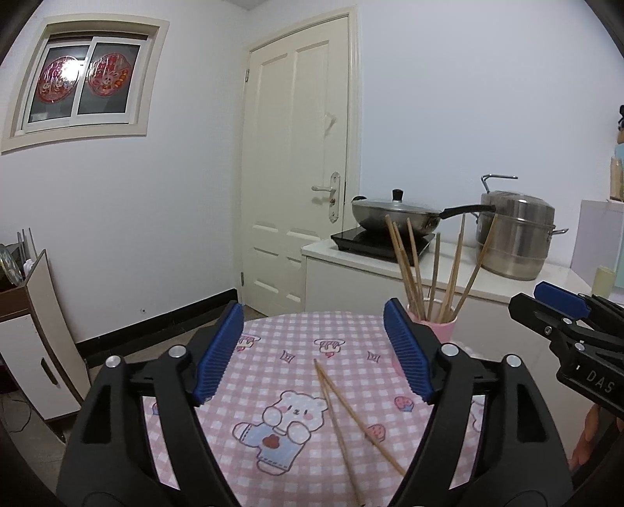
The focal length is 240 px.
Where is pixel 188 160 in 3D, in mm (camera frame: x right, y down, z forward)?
(-812, -517, 1343)

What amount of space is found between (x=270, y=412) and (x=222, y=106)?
1773mm

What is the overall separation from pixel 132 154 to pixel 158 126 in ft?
0.788

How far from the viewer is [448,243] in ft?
2.967

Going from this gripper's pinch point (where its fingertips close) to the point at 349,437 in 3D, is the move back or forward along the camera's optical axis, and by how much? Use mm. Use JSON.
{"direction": "forward", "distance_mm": 80}

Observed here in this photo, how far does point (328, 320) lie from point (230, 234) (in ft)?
4.691

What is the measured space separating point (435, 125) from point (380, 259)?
2.154ft

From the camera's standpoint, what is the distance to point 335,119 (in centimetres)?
111.7

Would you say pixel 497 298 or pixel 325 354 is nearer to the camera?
pixel 325 354

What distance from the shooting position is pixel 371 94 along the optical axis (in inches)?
38.77

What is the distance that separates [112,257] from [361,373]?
143.9cm

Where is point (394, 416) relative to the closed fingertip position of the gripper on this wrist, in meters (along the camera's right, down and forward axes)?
(0.103, 0.192, 0.107)

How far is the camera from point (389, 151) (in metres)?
0.998

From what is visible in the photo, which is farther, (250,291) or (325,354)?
(250,291)

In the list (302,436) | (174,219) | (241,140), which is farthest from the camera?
(241,140)

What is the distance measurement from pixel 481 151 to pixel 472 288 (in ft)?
2.069

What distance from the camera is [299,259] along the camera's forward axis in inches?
55.63

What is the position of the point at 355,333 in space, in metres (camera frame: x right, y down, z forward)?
(0.077, 0.176, 0.429)

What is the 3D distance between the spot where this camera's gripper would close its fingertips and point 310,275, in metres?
0.613

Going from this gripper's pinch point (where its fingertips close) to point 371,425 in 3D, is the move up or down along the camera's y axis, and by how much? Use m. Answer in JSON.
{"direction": "down", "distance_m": 0.193}

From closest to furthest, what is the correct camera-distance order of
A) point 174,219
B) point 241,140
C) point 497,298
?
point 497,298 → point 174,219 → point 241,140

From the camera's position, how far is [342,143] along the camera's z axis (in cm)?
112.0

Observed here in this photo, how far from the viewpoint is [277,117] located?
1.332 metres

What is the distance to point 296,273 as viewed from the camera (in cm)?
144.7

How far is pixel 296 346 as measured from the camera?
389 millimetres

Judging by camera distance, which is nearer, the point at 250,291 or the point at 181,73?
the point at 181,73

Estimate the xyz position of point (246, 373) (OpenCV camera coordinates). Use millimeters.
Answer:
(-102, 199, 313)
